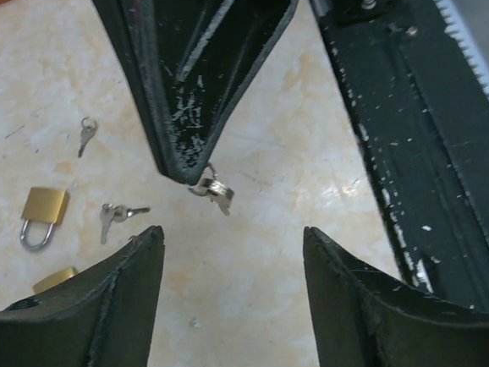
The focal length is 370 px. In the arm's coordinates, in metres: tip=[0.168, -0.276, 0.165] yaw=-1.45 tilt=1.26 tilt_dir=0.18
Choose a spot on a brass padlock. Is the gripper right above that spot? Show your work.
Brass padlock: at (46, 205)
Going straight down, the gripper lands at: (270, 286)
Error right in the picture ≈ -0.198 m
Error up in the picture ≈ 0.073 m
Picture right, in the arm's axes = (cos(yaw), sin(yaw)) = (cos(-1.45), sin(-1.45)) = (0.121, -0.993)
Picture up, in the arm's axes = (-sin(yaw), cos(yaw)) = (0.993, 0.121)
Move = error right * picture right + error up * picture up = -0.198 * (0.121, -0.993) + 0.073 * (0.993, 0.121) = (0.049, 0.205) m
Goal = tip + move = (0.168, -0.276) + (0.049, 0.205) = (0.217, -0.071) m
Distance to move = sqrt(0.049^2 + 0.205^2) = 0.211 m
Lined up (within 0.02 m)? 0.211 >= 0.02, so no
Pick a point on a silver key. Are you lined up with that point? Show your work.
Silver key: at (88, 131)
Going straight down, the gripper lands at: (270, 286)
Error right in the picture ≈ -0.175 m
Error up in the picture ≈ 0.154 m
Picture right, in the arm's axes = (cos(yaw), sin(yaw)) = (cos(-1.45), sin(-1.45)) = (0.121, -0.993)
Picture up, in the arm's axes = (-sin(yaw), cos(yaw)) = (0.993, 0.121)
Move = error right * picture right + error up * picture up = -0.175 * (0.121, -0.993) + 0.154 * (0.993, 0.121) = (0.132, 0.192) m
Goal = tip + move = (0.168, -0.276) + (0.132, 0.192) = (0.300, -0.084) m
Distance to move = sqrt(0.132^2 + 0.192^2) = 0.233 m
Lined up (within 0.02 m)? 0.233 >= 0.02, so no
